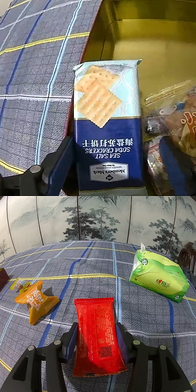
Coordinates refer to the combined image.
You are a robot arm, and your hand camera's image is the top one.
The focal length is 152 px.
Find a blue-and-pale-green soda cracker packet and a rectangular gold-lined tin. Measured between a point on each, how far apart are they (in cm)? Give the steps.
Blue-and-pale-green soda cracker packet: at (108, 126), depth ~ 11.4 cm
Rectangular gold-lined tin: at (167, 47), depth ~ 18.6 cm
Offset in the image plane ~ 11.5 cm
Depth offset = 18.6 - 11.4 = 7.2 cm
Straight-line distance = sqrt(offset in the image plane**2 + depth offset**2) = sqrt(11.5**2 + 7.2**2) = 13.6 cm
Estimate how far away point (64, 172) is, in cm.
8.4
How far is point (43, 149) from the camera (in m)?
0.167
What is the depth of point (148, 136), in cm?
12.9
